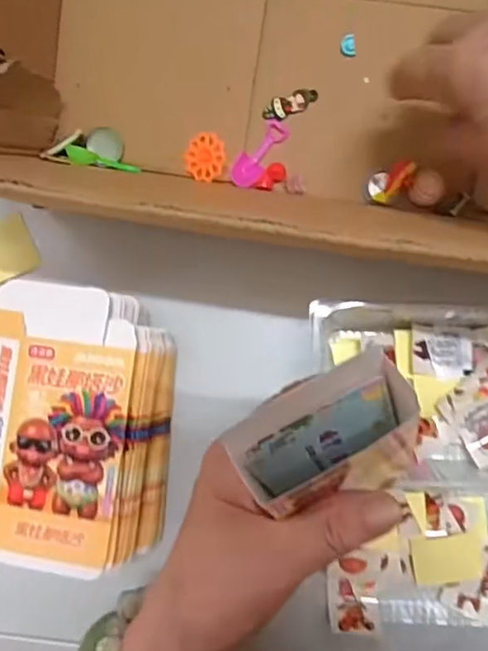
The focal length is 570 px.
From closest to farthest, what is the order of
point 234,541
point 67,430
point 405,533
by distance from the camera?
1. point 234,541
2. point 67,430
3. point 405,533

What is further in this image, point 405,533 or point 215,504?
point 405,533

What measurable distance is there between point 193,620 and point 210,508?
4.5 cm

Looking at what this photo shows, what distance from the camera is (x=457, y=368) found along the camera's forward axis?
1.144ft

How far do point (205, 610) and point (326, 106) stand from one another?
0.292m

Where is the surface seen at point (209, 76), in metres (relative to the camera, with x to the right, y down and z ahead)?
(-0.023, -0.162, 0.363)

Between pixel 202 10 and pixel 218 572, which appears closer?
pixel 218 572

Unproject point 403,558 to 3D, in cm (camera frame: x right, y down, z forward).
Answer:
(9.5, 13.8, 35.0)

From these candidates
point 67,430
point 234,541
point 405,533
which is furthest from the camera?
point 405,533

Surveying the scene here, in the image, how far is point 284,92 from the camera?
14.19 inches

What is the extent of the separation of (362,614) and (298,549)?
161 mm

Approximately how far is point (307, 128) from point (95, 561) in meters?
0.282

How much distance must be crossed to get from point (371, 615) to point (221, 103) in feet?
1.088

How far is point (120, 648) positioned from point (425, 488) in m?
0.192

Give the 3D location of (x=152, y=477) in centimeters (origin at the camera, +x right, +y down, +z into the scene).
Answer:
(-5.4, 8.9, 34.6)

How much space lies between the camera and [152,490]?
0.346 meters

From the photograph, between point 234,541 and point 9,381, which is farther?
point 9,381

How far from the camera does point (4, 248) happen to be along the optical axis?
15.18 inches

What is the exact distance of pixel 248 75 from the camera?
36.1 cm

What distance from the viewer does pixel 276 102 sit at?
0.362 meters

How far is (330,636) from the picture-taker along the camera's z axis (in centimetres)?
34.3

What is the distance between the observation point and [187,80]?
0.365 meters

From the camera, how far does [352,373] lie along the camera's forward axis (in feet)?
0.671
